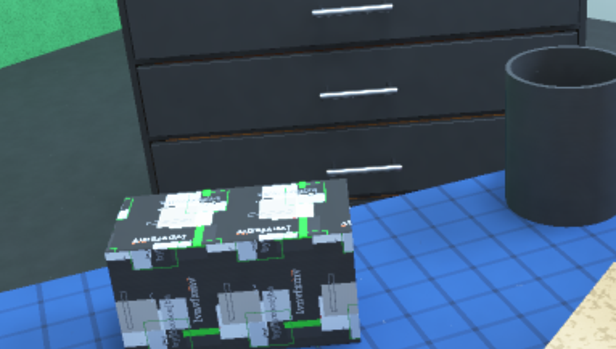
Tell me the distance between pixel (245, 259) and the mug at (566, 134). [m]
0.230 metres
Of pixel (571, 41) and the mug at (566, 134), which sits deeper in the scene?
pixel (571, 41)
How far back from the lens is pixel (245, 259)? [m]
0.506 metres
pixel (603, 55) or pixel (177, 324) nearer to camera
pixel (177, 324)
